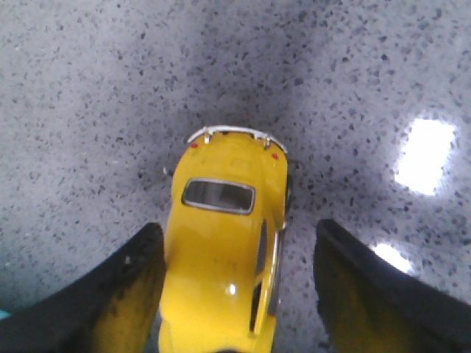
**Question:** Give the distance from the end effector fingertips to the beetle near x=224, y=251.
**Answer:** about 0.6 cm

